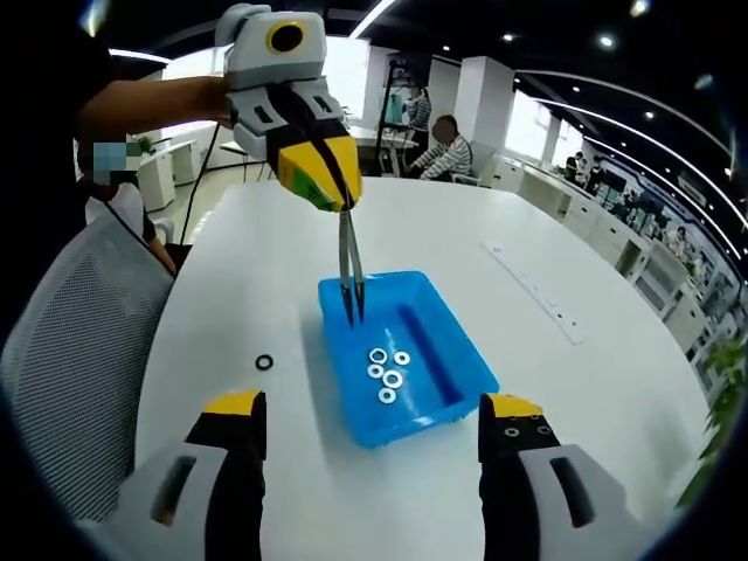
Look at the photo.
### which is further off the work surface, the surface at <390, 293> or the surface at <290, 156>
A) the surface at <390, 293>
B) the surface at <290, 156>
B

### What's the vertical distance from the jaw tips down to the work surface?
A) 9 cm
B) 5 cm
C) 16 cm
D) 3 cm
A

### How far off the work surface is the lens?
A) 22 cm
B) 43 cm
A

